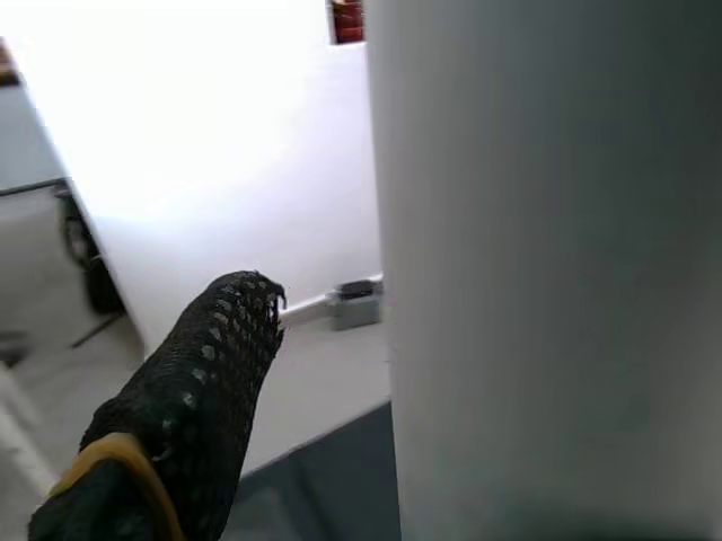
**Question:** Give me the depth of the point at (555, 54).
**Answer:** 4.1 cm.

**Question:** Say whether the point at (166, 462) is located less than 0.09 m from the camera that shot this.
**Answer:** Yes.

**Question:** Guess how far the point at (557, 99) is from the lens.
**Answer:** 4.2 cm.

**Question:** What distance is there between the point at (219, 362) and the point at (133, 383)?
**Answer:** 1.3 cm.

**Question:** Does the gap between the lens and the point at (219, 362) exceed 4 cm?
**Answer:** Yes.

